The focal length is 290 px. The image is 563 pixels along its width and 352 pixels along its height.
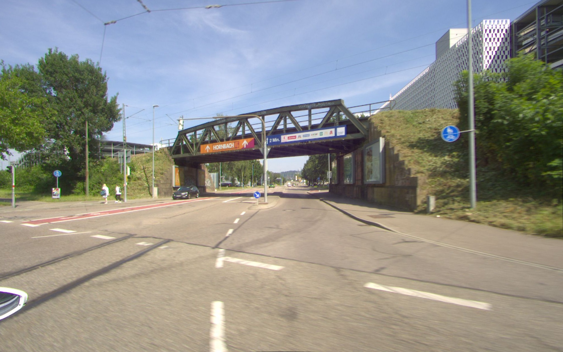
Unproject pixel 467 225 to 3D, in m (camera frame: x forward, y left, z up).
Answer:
(9.69, -6.24, -1.41)

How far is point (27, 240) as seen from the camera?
8.00 meters

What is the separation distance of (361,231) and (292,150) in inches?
1011

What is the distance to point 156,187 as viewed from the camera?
111ft

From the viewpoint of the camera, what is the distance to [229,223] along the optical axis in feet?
37.1

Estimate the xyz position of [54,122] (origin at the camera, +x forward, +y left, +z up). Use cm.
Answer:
(3314, 2623, 652)

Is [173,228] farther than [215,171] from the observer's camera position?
No

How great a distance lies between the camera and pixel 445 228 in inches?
371

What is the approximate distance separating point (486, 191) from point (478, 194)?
36 cm

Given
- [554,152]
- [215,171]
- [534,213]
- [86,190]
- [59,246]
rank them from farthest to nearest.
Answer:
[215,171]
[86,190]
[554,152]
[534,213]
[59,246]

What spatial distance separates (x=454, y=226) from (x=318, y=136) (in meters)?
17.5

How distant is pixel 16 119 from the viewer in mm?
26804

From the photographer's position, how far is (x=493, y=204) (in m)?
10.6

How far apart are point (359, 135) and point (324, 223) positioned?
48.1ft

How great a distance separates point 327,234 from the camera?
29.0ft

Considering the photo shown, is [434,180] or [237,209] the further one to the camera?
[237,209]

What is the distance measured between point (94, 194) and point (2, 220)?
67.7 ft

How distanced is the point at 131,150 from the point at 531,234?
91.8ft

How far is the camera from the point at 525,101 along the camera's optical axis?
1064 centimetres

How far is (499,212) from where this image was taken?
386 inches

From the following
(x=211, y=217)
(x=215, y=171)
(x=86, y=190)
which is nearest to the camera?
(x=211, y=217)

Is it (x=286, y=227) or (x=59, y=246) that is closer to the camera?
(x=59, y=246)

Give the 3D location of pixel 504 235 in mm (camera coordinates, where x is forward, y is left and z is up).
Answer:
(8162, -6311, -1469)
